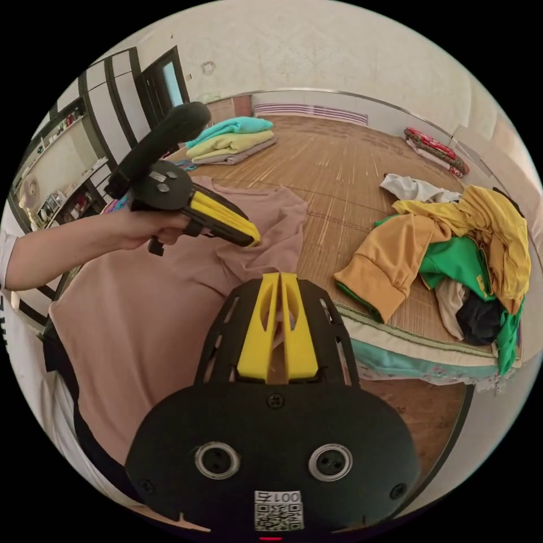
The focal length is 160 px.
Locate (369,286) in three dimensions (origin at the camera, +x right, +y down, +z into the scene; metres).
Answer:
(0.137, 0.015, 0.200)

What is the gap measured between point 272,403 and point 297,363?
0.067 feet

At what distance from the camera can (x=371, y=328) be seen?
7.56 inches

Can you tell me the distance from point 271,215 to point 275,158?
0.354 m

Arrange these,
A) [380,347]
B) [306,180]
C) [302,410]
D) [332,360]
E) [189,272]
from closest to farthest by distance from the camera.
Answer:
[302,410]
[332,360]
[380,347]
[189,272]
[306,180]

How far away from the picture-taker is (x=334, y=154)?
512mm

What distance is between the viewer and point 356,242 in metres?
0.264

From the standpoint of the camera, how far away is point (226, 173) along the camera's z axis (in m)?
0.443

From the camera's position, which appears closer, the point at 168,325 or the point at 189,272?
the point at 168,325

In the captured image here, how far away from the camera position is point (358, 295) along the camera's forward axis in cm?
19.8

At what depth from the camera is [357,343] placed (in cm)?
18.9

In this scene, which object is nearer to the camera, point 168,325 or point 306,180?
point 168,325

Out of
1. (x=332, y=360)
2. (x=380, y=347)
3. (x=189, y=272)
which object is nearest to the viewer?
(x=332, y=360)

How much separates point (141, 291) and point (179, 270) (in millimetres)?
77

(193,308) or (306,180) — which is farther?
(306,180)

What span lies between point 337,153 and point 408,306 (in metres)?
0.657

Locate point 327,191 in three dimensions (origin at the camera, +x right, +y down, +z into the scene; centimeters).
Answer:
(14.1, -21.4, 35.6)

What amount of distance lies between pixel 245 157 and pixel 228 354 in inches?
25.35

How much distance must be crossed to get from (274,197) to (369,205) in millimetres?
236

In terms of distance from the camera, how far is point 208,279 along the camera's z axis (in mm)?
229

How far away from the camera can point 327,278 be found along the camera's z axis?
0.755ft

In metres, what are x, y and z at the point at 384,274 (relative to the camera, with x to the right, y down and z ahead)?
(0.167, -0.003, 0.201)

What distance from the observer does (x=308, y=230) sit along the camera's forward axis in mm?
283
